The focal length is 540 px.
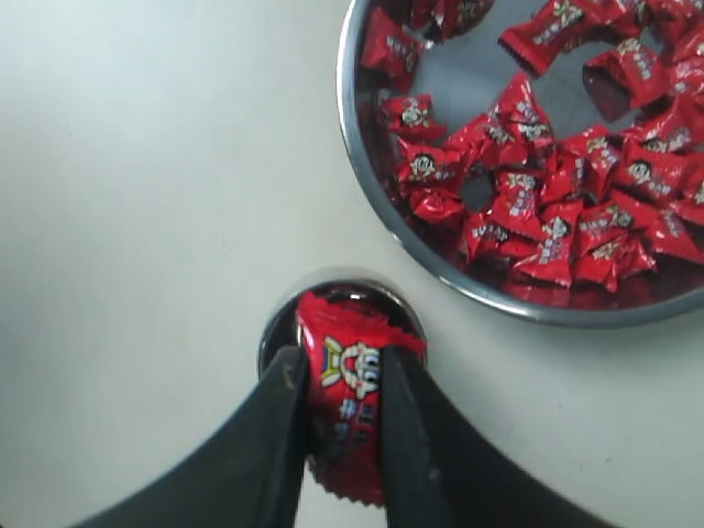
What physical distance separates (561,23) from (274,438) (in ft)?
0.873

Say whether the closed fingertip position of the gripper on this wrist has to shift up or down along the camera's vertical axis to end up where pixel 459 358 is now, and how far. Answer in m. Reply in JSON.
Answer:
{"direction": "down", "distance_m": 0.029}

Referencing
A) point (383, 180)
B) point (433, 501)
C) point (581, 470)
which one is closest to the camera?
point (433, 501)

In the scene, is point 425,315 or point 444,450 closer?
point 444,450

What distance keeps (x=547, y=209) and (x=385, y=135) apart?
0.291ft

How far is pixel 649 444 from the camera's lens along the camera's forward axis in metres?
0.285

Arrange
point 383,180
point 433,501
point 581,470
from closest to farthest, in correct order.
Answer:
point 433,501 → point 383,180 → point 581,470

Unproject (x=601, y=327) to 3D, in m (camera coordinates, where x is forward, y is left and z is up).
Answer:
(0.244, -0.112, -0.038)

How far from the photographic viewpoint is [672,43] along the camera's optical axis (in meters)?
0.287

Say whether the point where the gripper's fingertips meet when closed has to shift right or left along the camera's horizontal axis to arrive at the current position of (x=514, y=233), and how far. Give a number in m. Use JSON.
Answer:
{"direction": "right", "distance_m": 0.080}

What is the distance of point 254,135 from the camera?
29.1 cm

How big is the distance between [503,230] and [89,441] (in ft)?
0.775

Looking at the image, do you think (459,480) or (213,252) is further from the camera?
(213,252)

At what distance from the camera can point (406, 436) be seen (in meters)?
0.081

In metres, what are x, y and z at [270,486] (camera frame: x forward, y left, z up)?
(0.066, 0.010, -0.030)

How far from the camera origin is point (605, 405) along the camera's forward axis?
28.6 cm

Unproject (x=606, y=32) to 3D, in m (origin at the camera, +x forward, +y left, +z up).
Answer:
(0.291, -0.136, 0.111)

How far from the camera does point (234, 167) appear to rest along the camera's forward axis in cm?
29.0

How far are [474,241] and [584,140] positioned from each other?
3.15 inches

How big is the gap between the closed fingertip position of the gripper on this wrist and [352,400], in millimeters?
23

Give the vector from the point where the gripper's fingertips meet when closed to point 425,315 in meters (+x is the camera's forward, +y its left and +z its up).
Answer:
(0.167, -0.040, -0.007)

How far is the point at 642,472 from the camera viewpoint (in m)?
0.285

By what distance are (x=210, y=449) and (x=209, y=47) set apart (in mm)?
265

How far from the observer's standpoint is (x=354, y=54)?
254 millimetres

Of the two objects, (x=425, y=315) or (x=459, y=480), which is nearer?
(x=459, y=480)

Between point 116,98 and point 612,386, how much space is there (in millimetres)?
303

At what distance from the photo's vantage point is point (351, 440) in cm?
10.0
